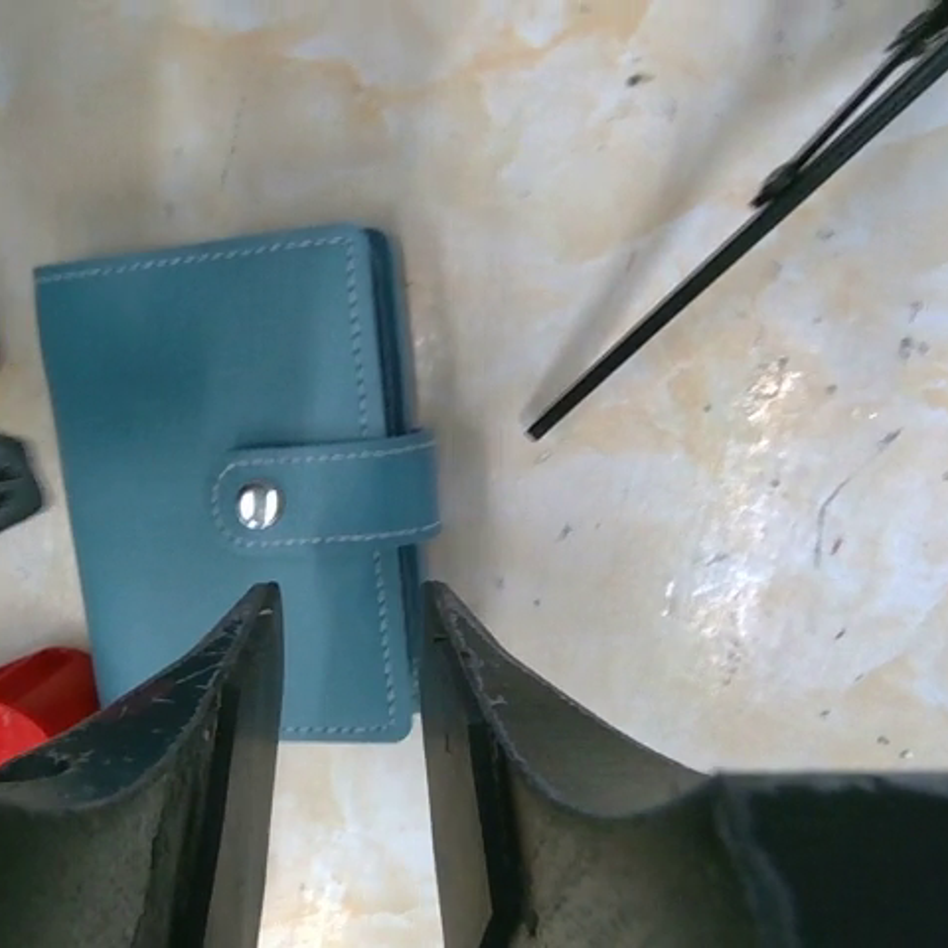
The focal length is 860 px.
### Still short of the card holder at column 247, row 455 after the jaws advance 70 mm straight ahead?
no

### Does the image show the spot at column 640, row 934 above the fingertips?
no

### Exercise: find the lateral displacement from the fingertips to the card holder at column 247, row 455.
left 21 mm

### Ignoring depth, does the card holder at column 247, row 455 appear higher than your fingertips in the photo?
yes

